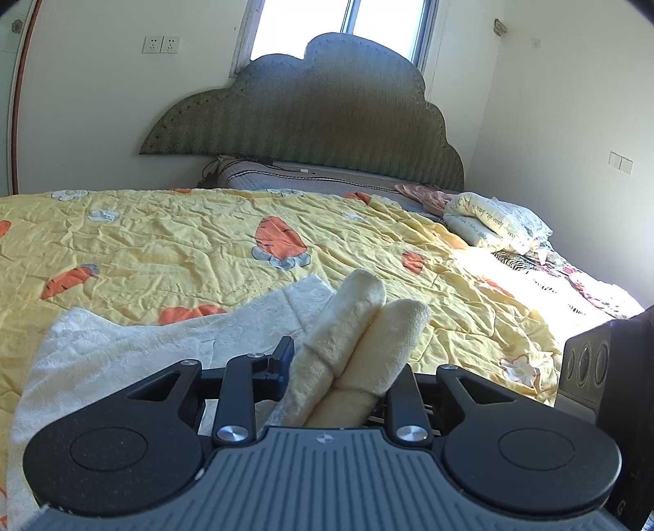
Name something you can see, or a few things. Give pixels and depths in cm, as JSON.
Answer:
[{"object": "pants", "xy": [360, 327], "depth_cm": 9.6}, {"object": "green scalloped headboard", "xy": [311, 122], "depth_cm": 140.2}, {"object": "yellow carrot-print quilt", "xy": [184, 228], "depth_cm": 48.5}]

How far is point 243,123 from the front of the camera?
1.268m

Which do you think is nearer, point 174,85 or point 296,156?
point 174,85

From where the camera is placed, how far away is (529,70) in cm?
145.2

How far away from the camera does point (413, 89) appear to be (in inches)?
60.44

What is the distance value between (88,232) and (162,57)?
3.632 ft

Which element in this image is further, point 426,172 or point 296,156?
point 426,172

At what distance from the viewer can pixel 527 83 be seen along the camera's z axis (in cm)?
149.8

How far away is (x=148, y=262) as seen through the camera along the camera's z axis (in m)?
0.375

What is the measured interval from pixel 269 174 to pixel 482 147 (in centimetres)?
176.8

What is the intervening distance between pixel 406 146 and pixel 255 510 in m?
1.941

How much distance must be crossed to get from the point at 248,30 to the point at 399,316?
1.575m

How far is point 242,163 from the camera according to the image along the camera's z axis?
45.98 inches

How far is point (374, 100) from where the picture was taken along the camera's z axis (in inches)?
58.06

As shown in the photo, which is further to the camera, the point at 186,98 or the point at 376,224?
the point at 186,98

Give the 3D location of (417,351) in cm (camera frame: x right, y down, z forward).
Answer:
(11.1, 9.0, 33.9)

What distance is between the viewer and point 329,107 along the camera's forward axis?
139.6cm

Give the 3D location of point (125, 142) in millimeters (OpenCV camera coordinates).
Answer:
(-902, -604, 1085)
